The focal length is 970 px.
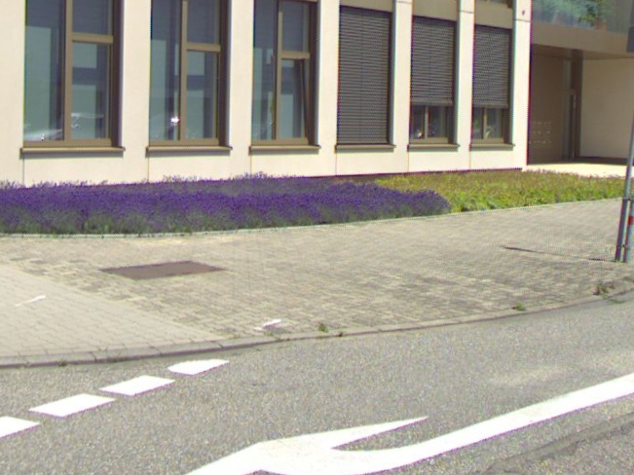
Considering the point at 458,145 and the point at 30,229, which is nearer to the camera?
the point at 30,229

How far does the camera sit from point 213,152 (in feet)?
60.8

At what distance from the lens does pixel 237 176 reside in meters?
18.2

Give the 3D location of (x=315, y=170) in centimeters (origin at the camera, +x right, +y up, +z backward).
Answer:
(-8, 137, -2083)

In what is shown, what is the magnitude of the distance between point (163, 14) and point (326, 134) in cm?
482

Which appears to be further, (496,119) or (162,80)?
(496,119)

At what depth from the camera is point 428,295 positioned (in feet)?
32.6

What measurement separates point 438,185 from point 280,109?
346 centimetres

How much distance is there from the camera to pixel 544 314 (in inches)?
373

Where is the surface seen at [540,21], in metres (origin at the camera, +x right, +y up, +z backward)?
(6.76, 6.44, -31.14)

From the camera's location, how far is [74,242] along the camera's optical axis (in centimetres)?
1129

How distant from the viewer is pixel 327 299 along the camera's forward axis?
30.3ft

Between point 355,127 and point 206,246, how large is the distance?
1092 cm

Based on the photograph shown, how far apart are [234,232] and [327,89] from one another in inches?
334

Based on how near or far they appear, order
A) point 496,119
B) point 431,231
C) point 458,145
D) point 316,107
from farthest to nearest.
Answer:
point 496,119, point 458,145, point 316,107, point 431,231

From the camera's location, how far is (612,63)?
38.3 meters

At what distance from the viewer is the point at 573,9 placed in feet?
114

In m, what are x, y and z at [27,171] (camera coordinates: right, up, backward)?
(-4.71, 0.99, -15.27)

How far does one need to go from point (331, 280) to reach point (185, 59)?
9.02 metres

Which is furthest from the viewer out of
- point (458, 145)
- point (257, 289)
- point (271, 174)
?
point (458, 145)

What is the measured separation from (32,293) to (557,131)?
103ft

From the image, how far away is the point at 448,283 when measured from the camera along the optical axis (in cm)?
1064

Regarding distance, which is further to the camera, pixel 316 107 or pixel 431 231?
pixel 316 107
